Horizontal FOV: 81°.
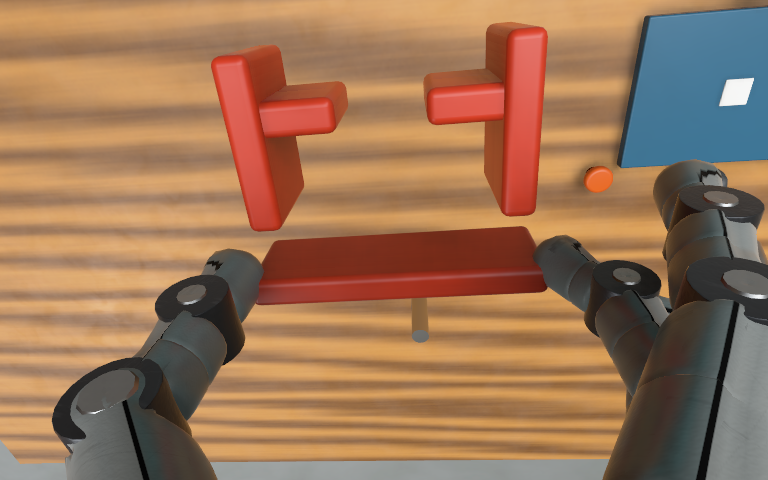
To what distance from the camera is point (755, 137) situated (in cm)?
43.9

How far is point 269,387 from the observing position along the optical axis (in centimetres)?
67.2

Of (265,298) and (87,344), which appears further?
(87,344)

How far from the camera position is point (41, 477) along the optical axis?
2.17 meters

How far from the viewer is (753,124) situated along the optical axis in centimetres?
43.3

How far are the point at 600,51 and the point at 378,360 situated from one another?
45.4 cm

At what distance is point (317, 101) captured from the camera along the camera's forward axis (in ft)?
0.32

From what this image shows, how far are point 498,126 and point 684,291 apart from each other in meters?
0.05

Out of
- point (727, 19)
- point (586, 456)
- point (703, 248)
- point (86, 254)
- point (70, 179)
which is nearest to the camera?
point (703, 248)

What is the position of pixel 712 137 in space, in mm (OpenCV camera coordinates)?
(319, -100, 441)

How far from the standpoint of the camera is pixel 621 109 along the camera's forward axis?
443 millimetres

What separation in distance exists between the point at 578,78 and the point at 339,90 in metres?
0.39

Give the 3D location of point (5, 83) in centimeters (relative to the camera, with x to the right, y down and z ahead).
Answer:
(-38.2, -15.8, 45.7)

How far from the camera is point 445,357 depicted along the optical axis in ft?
2.05

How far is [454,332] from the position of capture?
600 millimetres

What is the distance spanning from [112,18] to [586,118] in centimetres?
46.2

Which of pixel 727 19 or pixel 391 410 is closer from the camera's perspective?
pixel 727 19

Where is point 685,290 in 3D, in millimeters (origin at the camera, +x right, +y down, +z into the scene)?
(44, 7, 66)

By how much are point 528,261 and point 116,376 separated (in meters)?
0.09

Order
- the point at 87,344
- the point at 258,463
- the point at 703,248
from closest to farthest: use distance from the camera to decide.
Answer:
the point at 703,248 < the point at 87,344 < the point at 258,463

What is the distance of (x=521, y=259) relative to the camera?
11.7cm

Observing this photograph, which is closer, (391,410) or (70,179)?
(70,179)

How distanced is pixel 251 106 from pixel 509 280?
73 mm
